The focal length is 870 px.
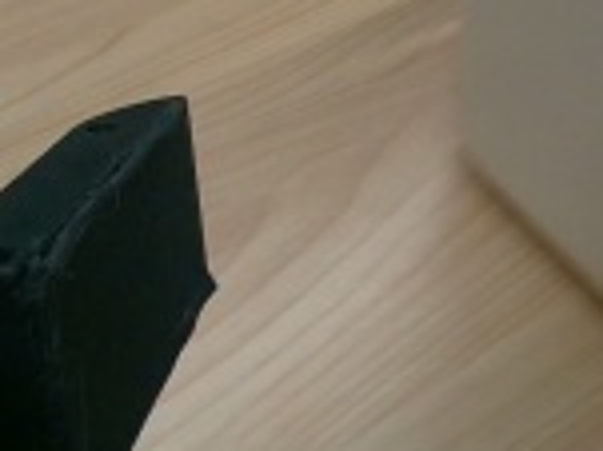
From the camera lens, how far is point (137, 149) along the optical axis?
9.1 centimetres

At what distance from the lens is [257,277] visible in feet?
0.867

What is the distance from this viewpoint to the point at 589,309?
0.815 ft

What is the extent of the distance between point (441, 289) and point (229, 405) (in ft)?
0.225

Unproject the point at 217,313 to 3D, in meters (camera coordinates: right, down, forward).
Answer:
(-0.022, 0.025, 0.258)

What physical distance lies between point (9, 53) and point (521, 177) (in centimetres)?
19.0

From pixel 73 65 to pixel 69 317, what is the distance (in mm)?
263

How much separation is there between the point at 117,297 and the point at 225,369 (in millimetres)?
165

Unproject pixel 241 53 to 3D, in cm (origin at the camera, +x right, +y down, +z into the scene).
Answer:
(-2.0, -6.3, 32.4)

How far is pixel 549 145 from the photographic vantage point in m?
0.239

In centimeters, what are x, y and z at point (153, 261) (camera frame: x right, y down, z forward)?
(-1.4, 0.4, 9.3)

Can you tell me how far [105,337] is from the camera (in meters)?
0.083

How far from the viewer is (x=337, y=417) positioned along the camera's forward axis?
0.776 feet

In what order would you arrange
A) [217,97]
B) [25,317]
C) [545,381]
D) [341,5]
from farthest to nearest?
1. [341,5]
2. [217,97]
3. [545,381]
4. [25,317]

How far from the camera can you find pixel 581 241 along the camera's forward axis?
9.64 inches

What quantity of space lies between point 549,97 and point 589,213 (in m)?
0.035

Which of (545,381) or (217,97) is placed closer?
(545,381)

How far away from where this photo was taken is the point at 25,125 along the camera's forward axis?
12.12 inches

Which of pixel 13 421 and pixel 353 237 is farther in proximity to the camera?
pixel 353 237

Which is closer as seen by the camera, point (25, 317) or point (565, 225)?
point (25, 317)

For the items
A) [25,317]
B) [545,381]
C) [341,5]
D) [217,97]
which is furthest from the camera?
[341,5]

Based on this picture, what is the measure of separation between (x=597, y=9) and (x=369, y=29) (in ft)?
0.463

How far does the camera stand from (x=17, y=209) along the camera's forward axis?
0.270 feet
